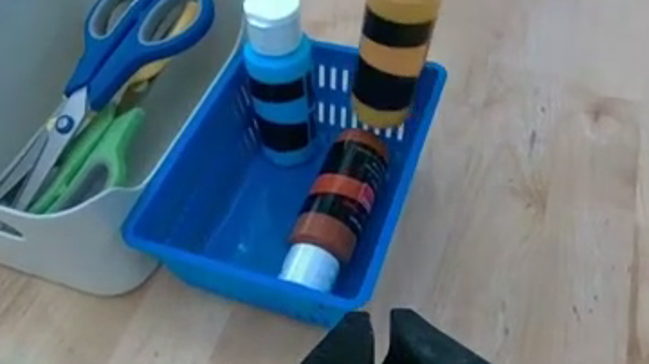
brown-and-black bottle pixel: (x=336, y=209)
scissors visible: yes
blue bottle position in the image: (x=271, y=74)
the point at (x=256, y=285) depth (from camera): 24.1 centimeters
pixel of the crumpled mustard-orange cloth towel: no crumpled mustard-orange cloth towel in this image
blue tray pixel: (x=210, y=233)
